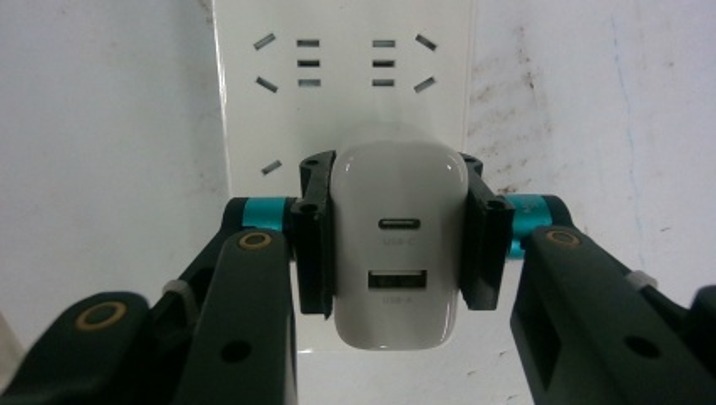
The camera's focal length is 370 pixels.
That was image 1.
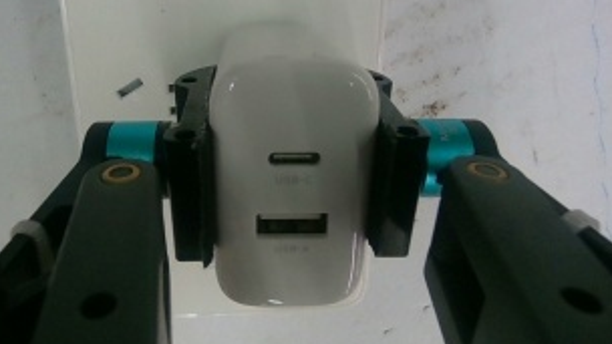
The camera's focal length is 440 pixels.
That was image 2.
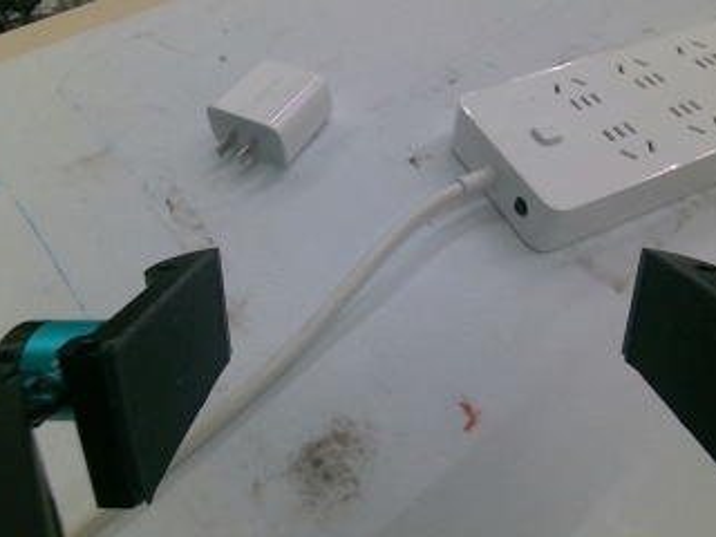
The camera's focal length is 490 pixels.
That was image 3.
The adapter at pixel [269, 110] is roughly 6.1 centimeters across.
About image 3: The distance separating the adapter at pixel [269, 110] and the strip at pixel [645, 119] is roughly 18.5 centimeters.
